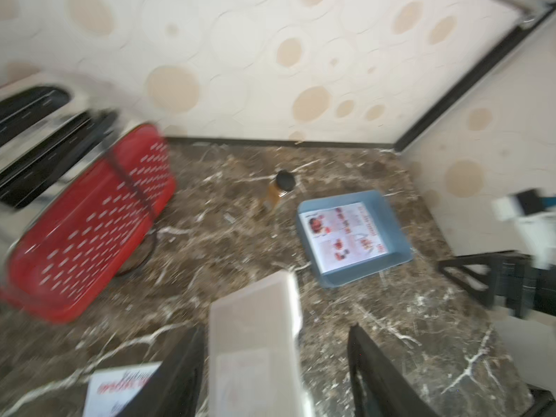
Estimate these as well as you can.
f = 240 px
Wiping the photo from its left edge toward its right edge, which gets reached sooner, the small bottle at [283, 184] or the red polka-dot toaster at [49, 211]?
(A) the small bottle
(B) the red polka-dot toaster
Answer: B
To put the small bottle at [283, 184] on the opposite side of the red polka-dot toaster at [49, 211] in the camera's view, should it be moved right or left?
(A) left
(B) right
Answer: A
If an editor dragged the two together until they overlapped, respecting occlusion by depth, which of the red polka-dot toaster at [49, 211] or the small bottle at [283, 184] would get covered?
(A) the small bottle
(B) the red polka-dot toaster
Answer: A
